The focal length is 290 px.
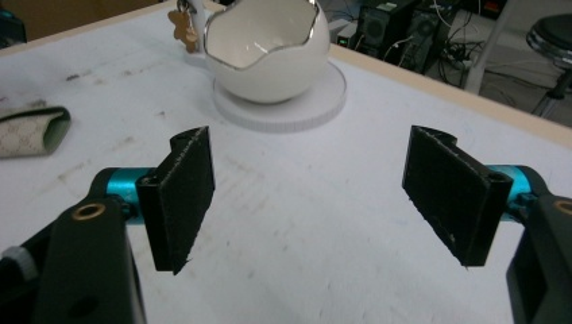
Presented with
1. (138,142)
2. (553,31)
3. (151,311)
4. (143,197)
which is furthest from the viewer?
(553,31)

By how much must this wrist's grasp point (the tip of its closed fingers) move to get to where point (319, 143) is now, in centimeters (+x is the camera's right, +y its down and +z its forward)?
(2.6, -2.5, 19.4)

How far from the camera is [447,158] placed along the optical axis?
9.0 cm

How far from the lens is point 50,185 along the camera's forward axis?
10.46 inches

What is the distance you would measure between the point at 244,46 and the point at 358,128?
0.171 metres

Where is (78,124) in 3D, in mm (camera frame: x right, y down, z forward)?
(-232, -41, 327)

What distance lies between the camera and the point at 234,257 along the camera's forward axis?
219 mm

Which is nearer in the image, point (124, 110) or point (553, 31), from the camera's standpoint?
point (124, 110)

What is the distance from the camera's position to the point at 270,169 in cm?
28.1

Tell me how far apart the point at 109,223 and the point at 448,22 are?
187.5 cm

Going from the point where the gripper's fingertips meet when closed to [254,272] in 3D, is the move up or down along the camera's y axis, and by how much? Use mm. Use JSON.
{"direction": "down", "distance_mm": 74}

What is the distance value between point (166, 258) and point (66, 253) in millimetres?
25

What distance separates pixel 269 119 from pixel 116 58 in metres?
0.287

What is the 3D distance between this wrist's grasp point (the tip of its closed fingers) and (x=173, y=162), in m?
0.050

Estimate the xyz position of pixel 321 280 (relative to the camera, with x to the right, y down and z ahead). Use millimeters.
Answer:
(26, 85, 209)

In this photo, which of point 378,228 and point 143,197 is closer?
point 143,197

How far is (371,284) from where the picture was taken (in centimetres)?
20.8

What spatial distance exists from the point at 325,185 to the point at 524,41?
87.46 inches

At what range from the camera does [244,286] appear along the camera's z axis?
8.05 inches

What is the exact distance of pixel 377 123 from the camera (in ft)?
1.088

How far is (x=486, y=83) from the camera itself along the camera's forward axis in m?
1.520

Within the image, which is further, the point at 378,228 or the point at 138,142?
the point at 138,142

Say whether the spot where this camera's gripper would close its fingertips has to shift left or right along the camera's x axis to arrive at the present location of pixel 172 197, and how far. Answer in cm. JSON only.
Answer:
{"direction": "left", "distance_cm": 3.9}

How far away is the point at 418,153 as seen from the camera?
109mm

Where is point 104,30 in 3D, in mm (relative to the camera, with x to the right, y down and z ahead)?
(-316, -229, 508)

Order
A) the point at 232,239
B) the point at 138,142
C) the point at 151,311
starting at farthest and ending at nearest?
the point at 138,142 → the point at 232,239 → the point at 151,311

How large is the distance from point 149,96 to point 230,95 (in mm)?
109
